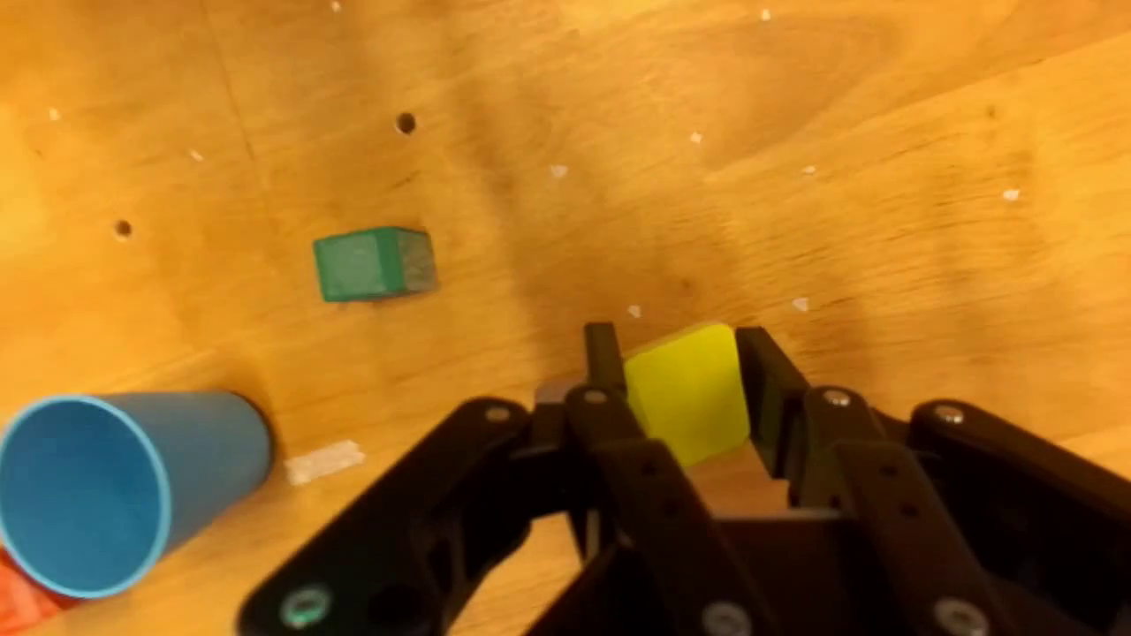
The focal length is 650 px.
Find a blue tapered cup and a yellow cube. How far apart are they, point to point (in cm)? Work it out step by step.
Blue tapered cup: at (208, 460), depth ~ 27.0 cm
Yellow cube: at (694, 398), depth ~ 16.1 cm
Gap across the image ~ 18.5 cm
Depth gap = 27.0 - 16.1 = 10.9 cm
Total distance = sqrt(gap across the image**2 + depth gap**2) = sqrt(18.5**2 + 10.9**2) = 21.5 cm
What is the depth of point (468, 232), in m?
0.30
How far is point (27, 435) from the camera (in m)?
0.25
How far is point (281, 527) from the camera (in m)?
0.33
